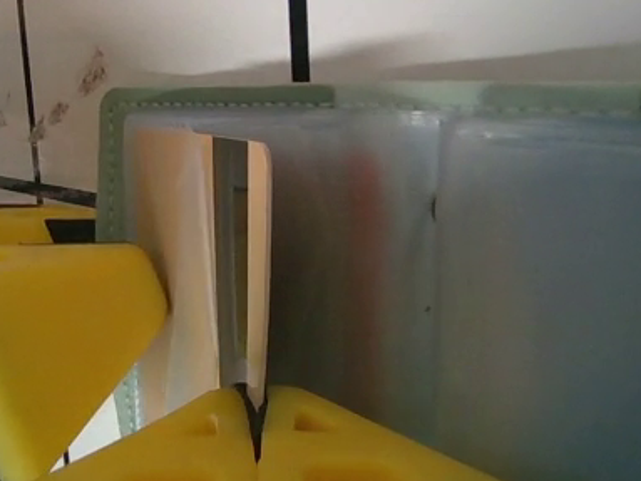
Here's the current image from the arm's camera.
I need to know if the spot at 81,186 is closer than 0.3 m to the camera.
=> yep
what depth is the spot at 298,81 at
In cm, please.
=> The spot at 298,81 sits about 10.5 cm away.
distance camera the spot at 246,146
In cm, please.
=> Estimated at 10.5 cm.
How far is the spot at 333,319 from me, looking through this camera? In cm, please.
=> Approximately 10.4 cm.
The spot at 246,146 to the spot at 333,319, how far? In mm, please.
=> 30 mm
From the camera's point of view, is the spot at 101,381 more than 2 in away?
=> yep
